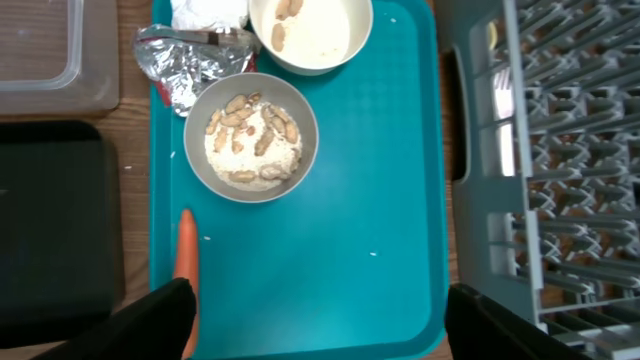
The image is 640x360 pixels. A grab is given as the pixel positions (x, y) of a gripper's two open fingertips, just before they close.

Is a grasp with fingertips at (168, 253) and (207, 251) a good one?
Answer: Yes

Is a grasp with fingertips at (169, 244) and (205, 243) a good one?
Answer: Yes

